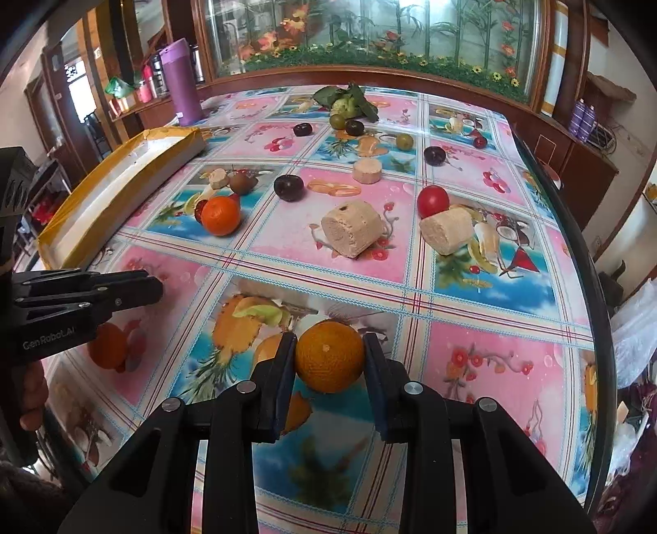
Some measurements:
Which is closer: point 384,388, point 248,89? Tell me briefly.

point 384,388

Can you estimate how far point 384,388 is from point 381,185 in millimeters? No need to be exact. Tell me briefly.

Around 209 millimeters.

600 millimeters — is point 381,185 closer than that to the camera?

yep

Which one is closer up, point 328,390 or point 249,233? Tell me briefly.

Closer: point 328,390

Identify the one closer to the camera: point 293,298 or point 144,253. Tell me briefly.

Pretty sure it's point 293,298.

